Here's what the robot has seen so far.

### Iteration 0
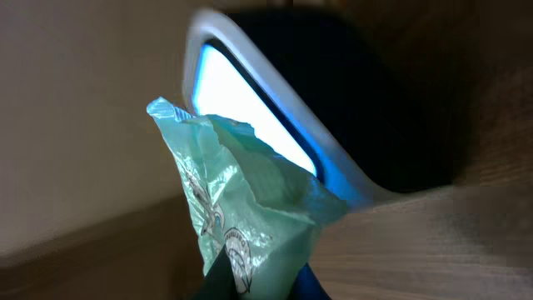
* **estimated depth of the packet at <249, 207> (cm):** 7.3
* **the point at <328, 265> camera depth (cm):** 24.7
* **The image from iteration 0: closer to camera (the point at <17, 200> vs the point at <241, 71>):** point at <241, 71>
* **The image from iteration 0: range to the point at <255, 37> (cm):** 10.2

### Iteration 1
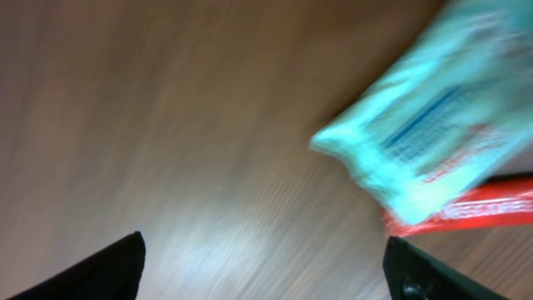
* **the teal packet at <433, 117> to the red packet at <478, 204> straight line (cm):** 6.1
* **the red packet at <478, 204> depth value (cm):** 16.3
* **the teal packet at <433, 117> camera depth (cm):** 15.8
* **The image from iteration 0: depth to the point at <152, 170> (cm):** 51.9
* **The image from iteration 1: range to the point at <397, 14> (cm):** 16.3
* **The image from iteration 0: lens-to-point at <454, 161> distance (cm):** 12.6
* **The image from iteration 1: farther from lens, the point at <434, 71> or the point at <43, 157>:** point at <43, 157>
